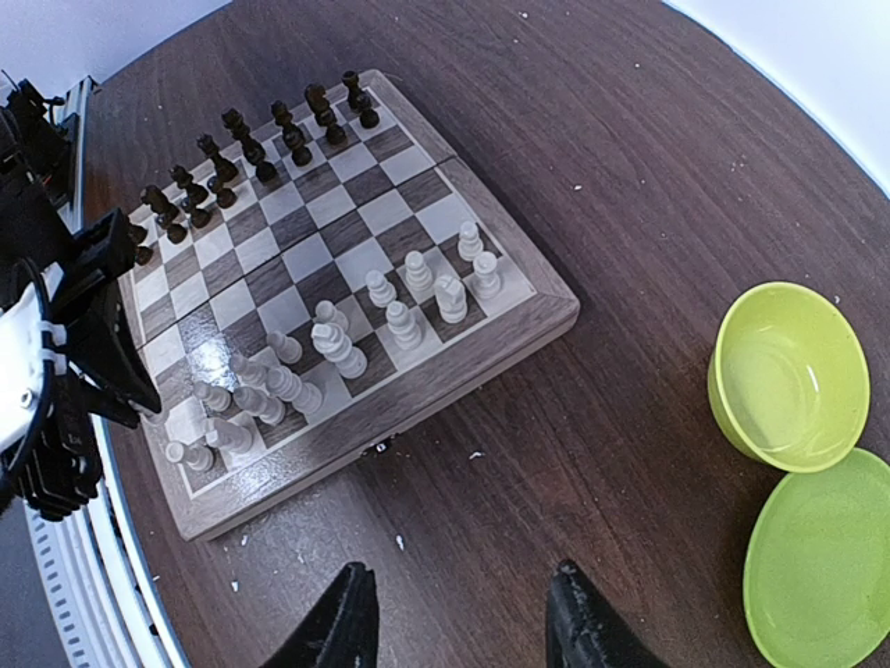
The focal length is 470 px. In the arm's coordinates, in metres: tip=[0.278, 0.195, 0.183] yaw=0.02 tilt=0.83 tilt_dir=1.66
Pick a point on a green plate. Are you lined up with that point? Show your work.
Green plate: pixel (816, 564)
Going straight down, the gripper lands at: (481, 548)
Offset right in the image ≈ 0.217 m
Offset up in the image ≈ -0.039 m
Image right, in the arm's axes = (cos(yaw), sin(yaw)) = (cos(0.02), sin(0.02)) = (1.000, 0.020)
Image up, in the arm's axes = (-sin(yaw), cos(yaw)) = (-0.020, 1.000)
Move = offset right * image right + offset up * image up = 0.217 * (1.000, 0.020) + (-0.039) * (-0.020, 1.000) = (0.218, -0.035) m
Goal = tip + move = (0.278, 0.195) + (0.218, -0.035) = (0.496, 0.160) m
Distance to move = sqrt(0.218^2 + (-0.035)^2) = 0.221 m
Lined up (within 0.02 m)? 0.221 >= 0.02, so no
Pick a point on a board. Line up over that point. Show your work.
Board: pixel (387, 194)
Going straight down, the gripper lands at: (481, 548)
Offset right in the image ≈ -0.057 m
Offset up in the image ≈ 0.228 m
Image right, in the arm's axes = (cos(yaw), sin(yaw)) = (cos(0.02), sin(0.02)) = (1.000, 0.020)
Image up, in the arm's axes = (-sin(yaw), cos(yaw)) = (-0.020, 1.000)
Move = offset right * image right + offset up * image up = -0.057 * (1.000, 0.020) + 0.228 * (-0.020, 1.000) = (-0.062, 0.227) m
Goal = tip + move = (0.278, 0.195) + (-0.062, 0.227) = (0.216, 0.422) m
Distance to move = sqrt((-0.062)^2 + 0.227^2) = 0.235 m
Lined up before the move (within 0.02 m)? 0.235 >= 0.02, so no
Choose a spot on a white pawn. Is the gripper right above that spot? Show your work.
White pawn: pixel (399, 319)
Going straight down, the gripper lands at: (481, 548)
Offset right in the image ≈ -0.041 m
Offset up in the image ≈ 0.123 m
Image right, in the arm's axes = (cos(yaw), sin(yaw)) = (cos(0.02), sin(0.02)) = (1.000, 0.020)
Image up, in the arm's axes = (-sin(yaw), cos(yaw)) = (-0.020, 1.000)
Move = offset right * image right + offset up * image up = -0.041 * (1.000, 0.020) + 0.123 * (-0.020, 1.000) = (-0.043, 0.122) m
Goal = tip + move = (0.278, 0.195) + (-0.043, 0.122) = (0.235, 0.317) m
Distance to move = sqrt((-0.043)^2 + 0.122^2) = 0.129 m
Lined up (within 0.02 m)? 0.129 >= 0.02, so no
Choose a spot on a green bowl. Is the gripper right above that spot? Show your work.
Green bowl: pixel (789, 390)
Going straight down, the gripper lands at: (481, 548)
Offset right in the image ≈ 0.205 m
Offset up in the image ≈ 0.077 m
Image right, in the arm's axes = (cos(yaw), sin(yaw)) = (cos(0.02), sin(0.02)) = (1.000, 0.020)
Image up, in the arm's axes = (-sin(yaw), cos(yaw)) = (-0.020, 1.000)
Move = offset right * image right + offset up * image up = 0.205 * (1.000, 0.020) + 0.077 * (-0.020, 1.000) = (0.203, 0.081) m
Goal = tip + move = (0.278, 0.195) + (0.203, 0.081) = (0.481, 0.276) m
Distance to move = sqrt(0.203^2 + 0.081^2) = 0.219 m
Lined up (within 0.02 m)? 0.219 >= 0.02, so no
